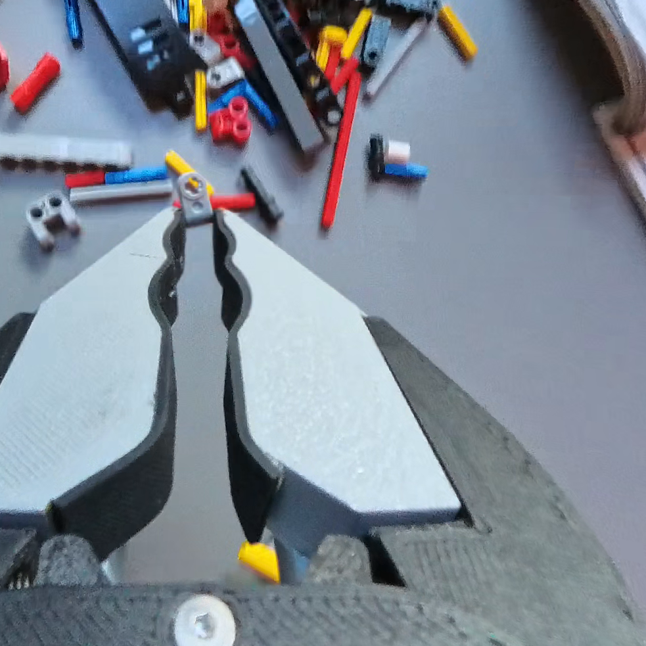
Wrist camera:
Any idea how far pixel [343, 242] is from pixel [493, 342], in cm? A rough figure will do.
It comes to 7 cm.
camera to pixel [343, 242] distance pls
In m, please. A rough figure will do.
Depth: 0.21 m.
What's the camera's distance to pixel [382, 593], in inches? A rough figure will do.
I'd say 2 in.
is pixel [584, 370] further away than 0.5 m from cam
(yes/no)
no
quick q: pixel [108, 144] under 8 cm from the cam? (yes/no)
no
